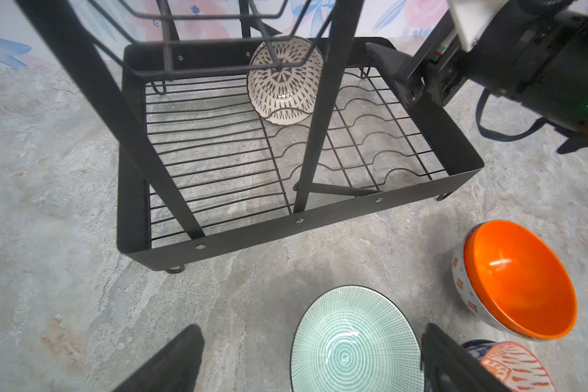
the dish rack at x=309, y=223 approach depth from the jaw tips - 157 mm
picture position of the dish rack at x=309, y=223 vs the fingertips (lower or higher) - Higher
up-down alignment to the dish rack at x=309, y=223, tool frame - 42 mm down
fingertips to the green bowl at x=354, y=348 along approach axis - 81 mm
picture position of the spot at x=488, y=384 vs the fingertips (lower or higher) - Lower
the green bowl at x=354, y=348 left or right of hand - Right
